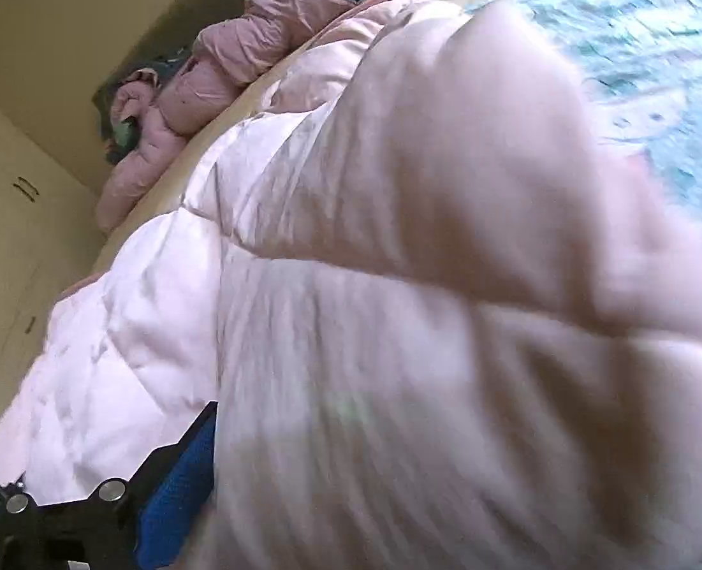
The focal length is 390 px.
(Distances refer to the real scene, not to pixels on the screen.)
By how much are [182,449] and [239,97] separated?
1.34 metres

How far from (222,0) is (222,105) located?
0.80 m

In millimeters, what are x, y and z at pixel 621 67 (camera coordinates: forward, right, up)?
(184, 175, 150)

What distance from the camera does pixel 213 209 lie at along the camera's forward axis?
16.0 centimetres

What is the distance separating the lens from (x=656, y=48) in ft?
0.56

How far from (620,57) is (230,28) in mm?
1257

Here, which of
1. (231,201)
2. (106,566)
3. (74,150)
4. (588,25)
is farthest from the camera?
(74,150)

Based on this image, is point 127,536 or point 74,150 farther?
point 74,150

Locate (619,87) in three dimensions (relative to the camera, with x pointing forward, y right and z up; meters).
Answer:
(0.178, 0.162, 0.127)

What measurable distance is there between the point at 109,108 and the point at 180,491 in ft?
6.20

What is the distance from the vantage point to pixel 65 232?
213.8cm

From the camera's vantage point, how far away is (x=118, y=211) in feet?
4.56

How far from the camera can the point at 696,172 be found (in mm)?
114

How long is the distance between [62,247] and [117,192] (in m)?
1.24

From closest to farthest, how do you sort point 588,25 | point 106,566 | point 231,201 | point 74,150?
1. point 106,566
2. point 231,201
3. point 588,25
4. point 74,150

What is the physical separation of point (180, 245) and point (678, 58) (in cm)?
30.8

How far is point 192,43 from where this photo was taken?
146.8 centimetres

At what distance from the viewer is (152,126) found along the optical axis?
1301 mm

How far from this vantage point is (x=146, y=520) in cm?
6.3

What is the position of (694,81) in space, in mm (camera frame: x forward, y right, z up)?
(135, 192, 122)

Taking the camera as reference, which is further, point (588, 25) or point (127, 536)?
point (588, 25)

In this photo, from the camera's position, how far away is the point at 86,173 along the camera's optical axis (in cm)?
230.4

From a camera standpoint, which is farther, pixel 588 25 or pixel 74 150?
pixel 74 150
